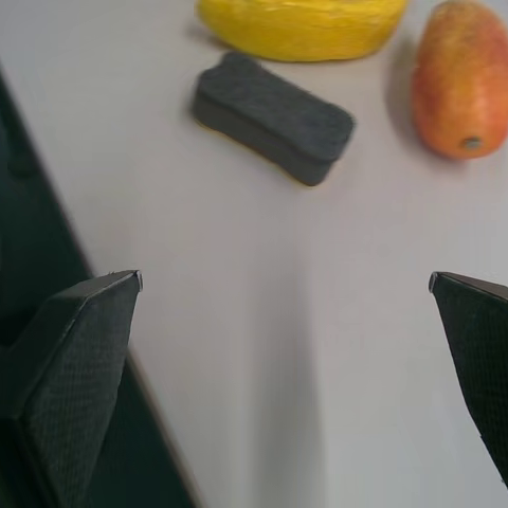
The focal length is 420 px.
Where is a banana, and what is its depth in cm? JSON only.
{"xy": [298, 28], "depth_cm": 22.9}
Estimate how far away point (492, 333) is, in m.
0.077
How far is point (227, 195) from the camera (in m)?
0.211
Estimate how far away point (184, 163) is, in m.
0.216
